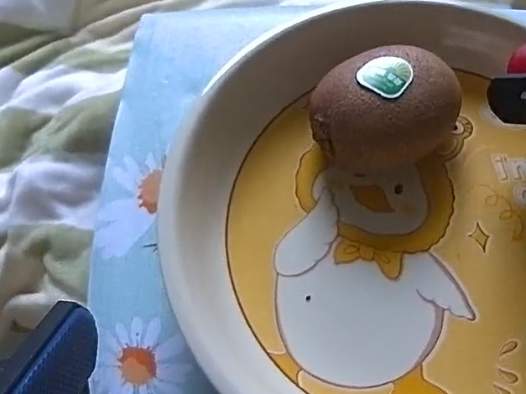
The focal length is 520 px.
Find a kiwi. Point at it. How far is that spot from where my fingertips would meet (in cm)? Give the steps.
Where the fingertips would meet: pixel (316, 295), depth ≈ 13.1 cm
Kiwi: pixel (387, 106), depth ≈ 18.1 cm
Forward = object depth − fingertip depth = 18.1 − 13.1 = 5.0 cm
Right of the fingertips ≈ 2.5 cm
Down from the fingertips ≈ -5.4 cm
Distance = √(forward² + right² + down²) = √(5.0² + 2.5² + (-5.4)²) = 7.8 cm
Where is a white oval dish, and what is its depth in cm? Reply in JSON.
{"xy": [271, 72], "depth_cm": 20.9}
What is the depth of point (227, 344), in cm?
14.9
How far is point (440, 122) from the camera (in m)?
0.189
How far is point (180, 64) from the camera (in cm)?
24.8
